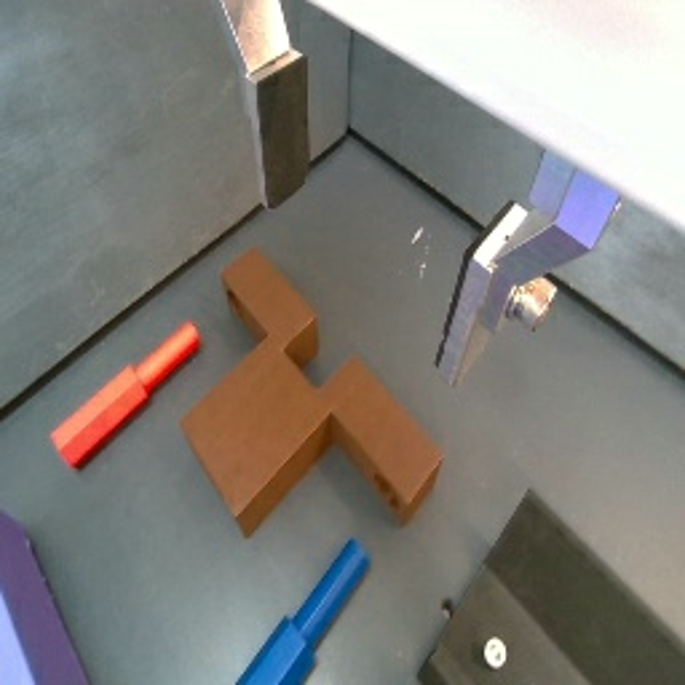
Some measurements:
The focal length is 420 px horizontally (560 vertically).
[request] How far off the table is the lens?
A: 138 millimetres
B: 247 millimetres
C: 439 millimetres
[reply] B: 247 millimetres
